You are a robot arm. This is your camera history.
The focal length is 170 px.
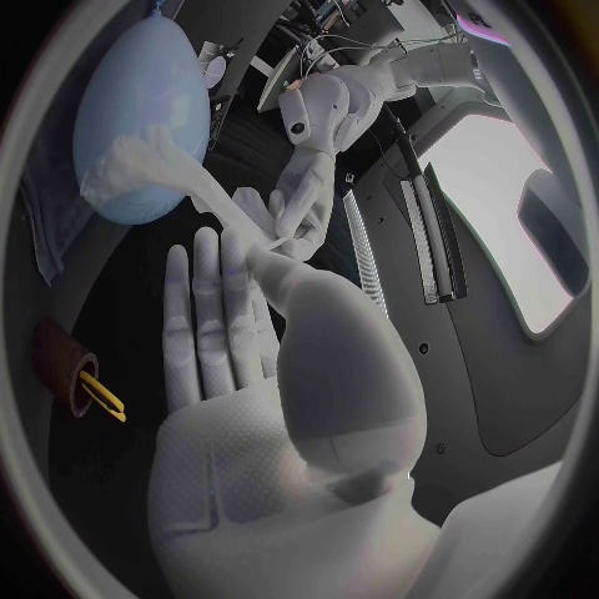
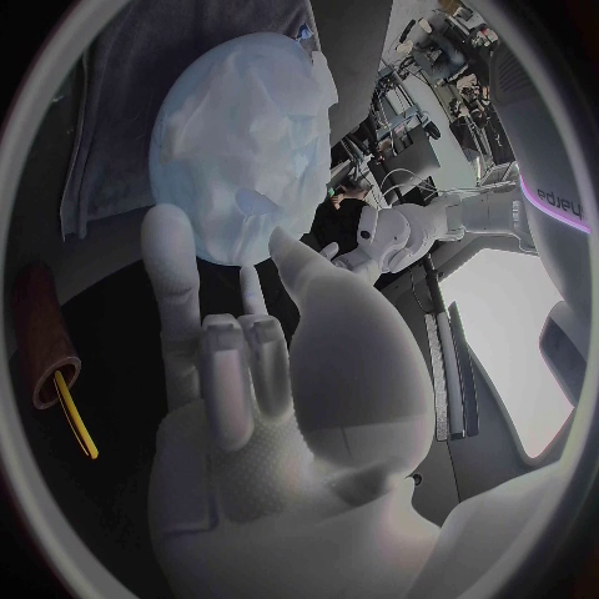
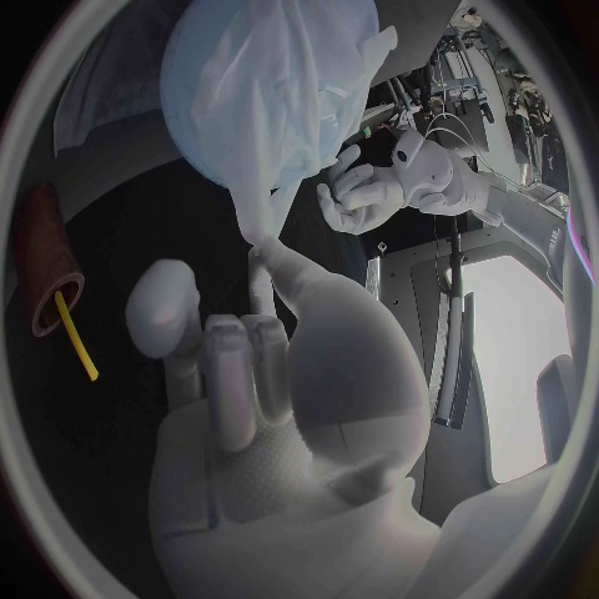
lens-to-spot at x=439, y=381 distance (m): 0.39
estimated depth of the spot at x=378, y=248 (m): 2.96
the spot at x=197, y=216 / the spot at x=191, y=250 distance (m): 0.11
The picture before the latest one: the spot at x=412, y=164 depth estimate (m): 0.98
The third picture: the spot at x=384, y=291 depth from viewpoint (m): 2.41
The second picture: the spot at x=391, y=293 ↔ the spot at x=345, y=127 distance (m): 2.79
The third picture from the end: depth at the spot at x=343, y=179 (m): 2.78
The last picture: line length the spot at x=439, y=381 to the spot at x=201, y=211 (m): 0.97
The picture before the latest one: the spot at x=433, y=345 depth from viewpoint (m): 0.47
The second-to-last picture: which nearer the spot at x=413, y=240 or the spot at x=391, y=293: spot at x=413, y=240
